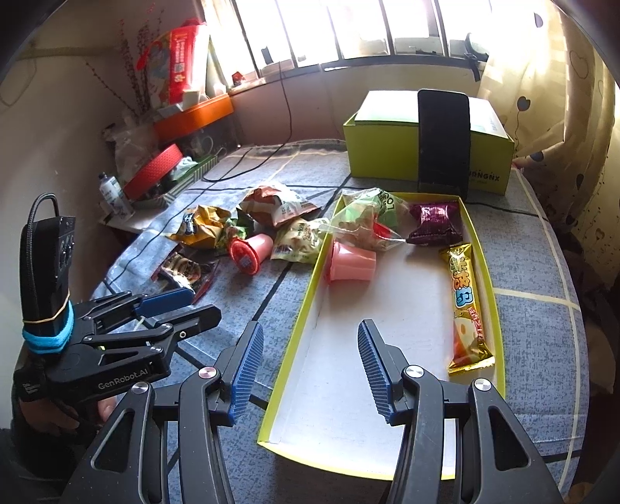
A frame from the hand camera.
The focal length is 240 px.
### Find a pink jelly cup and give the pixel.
<350, 266>

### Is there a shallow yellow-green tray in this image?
yes

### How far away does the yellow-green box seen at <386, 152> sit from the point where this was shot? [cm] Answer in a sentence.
Along the camera's viewing axis, the yellow-green box seen at <386, 152> is 33.2 cm out.

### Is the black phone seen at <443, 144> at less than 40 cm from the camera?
yes

